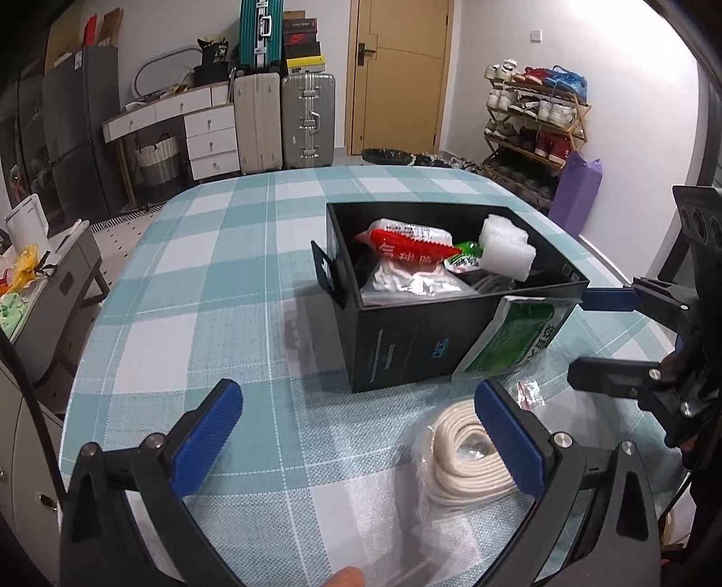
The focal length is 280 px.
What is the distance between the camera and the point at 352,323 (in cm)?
13.6

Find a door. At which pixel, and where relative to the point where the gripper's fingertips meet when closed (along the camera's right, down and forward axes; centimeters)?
(397, 76), offset (32.3, -192.4, 163.0)

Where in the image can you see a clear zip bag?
(460,456)

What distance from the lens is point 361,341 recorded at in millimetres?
132

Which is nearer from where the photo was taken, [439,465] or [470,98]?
[439,465]

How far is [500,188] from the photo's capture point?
1.695ft

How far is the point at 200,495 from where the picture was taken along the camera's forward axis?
0.345 ft

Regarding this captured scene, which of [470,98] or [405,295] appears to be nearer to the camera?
[405,295]

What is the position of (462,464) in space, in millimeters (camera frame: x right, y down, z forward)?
(51, 81, 112)

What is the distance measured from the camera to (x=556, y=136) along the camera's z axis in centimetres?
99.7

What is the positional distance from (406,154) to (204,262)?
1226mm

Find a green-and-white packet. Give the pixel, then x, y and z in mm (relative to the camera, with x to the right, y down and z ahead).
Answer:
(515, 339), at (94, 24, 147)

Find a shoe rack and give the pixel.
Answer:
(533, 118)

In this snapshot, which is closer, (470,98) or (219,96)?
(219,96)

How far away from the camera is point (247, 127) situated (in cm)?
140.5

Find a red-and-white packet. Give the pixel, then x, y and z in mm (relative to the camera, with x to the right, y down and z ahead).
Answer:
(406, 246), at (30, -35, 174)

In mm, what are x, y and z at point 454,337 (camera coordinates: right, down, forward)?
(53, 21, 148)

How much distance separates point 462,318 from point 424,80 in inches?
103.37

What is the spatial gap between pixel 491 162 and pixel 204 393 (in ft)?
6.369

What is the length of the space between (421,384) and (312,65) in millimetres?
1972

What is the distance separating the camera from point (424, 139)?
88.44 inches

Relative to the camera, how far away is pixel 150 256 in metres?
0.266

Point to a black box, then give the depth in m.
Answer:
(406, 356), 0.149 m
